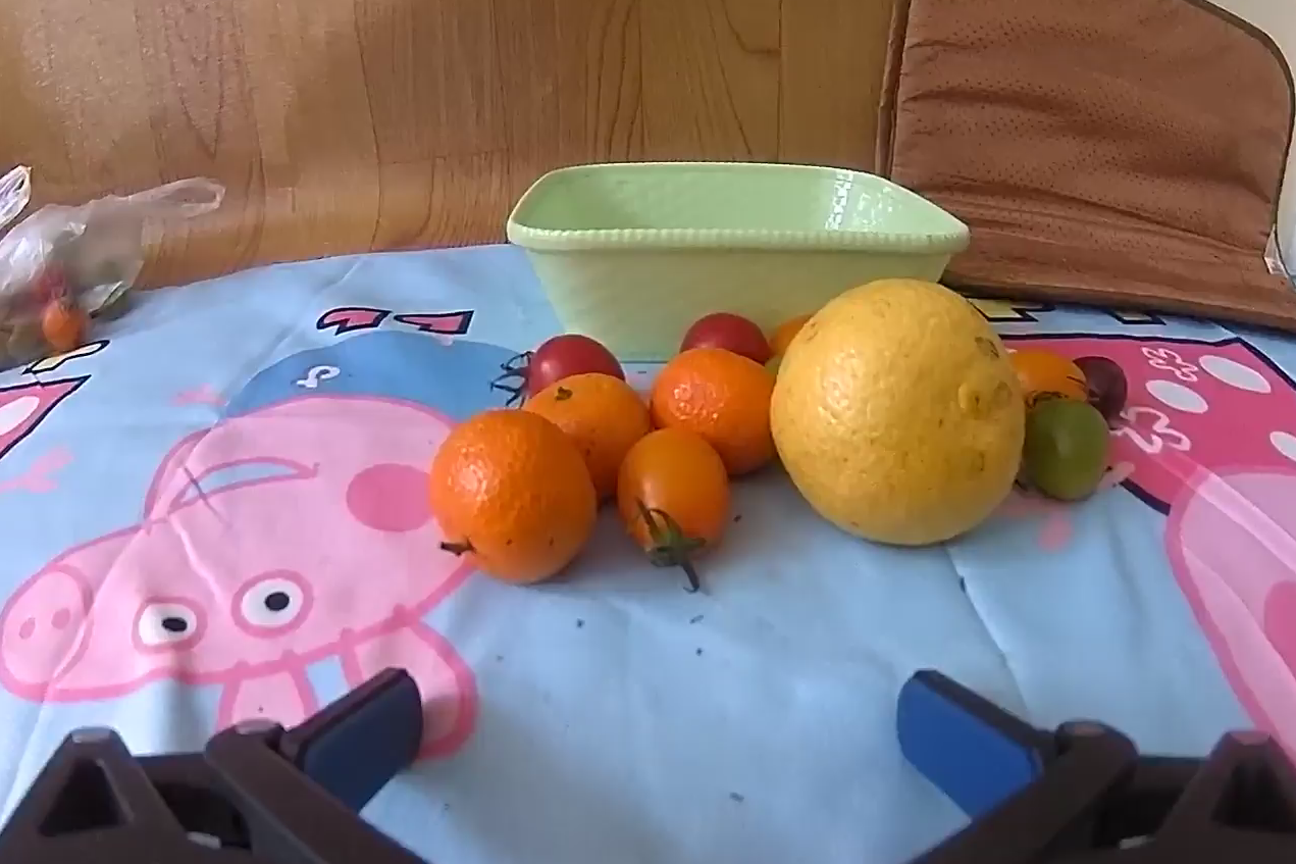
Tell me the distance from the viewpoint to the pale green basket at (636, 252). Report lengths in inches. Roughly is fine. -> approximately 9 in
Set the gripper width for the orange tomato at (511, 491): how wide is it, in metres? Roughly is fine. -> approximately 0.04 m
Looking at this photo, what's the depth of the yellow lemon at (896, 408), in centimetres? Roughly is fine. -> approximately 16 cm
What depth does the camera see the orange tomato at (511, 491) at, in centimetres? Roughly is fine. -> approximately 16 cm
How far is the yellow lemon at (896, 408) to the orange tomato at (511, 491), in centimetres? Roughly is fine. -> approximately 8 cm
